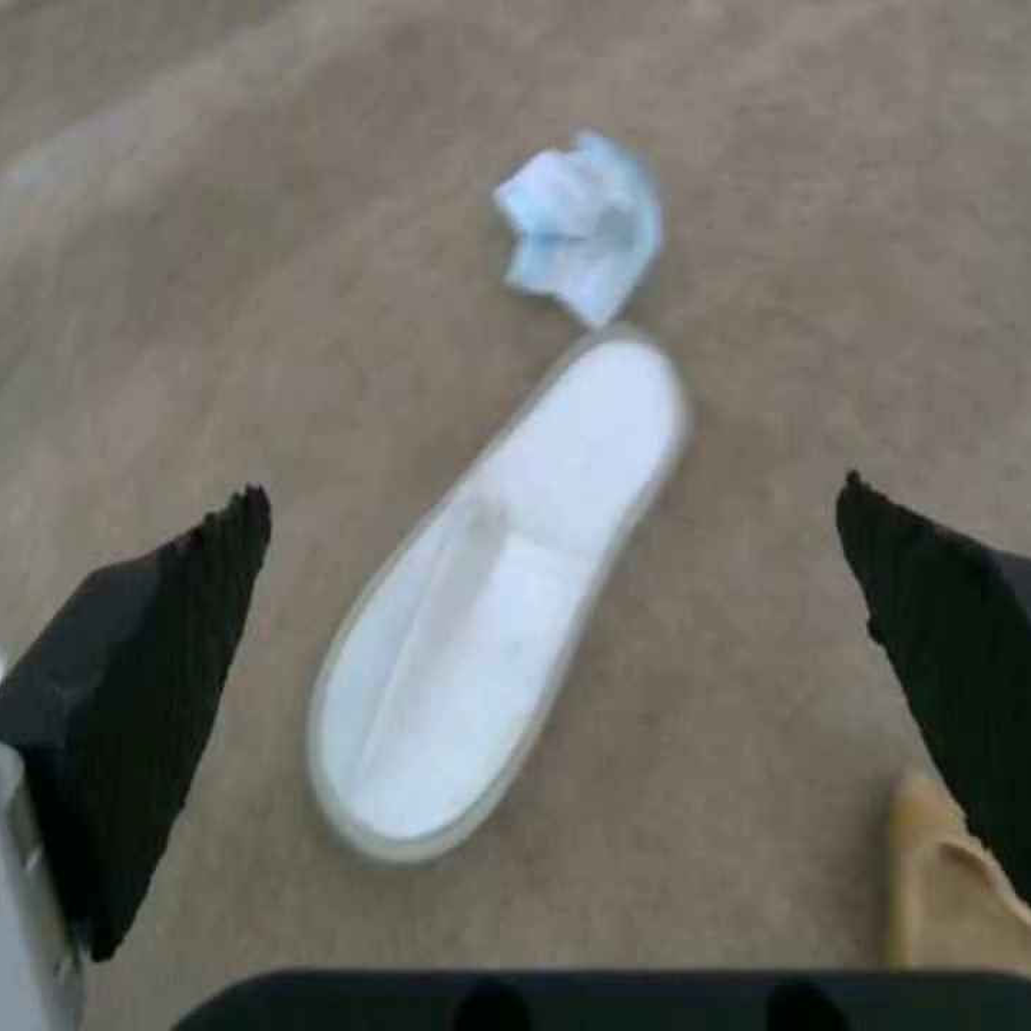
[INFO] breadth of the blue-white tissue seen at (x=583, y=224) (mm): 114
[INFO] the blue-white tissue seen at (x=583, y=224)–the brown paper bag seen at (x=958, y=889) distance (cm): 37.3
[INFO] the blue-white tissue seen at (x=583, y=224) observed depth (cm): 50.3
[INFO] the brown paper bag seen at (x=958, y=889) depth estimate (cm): 31.5
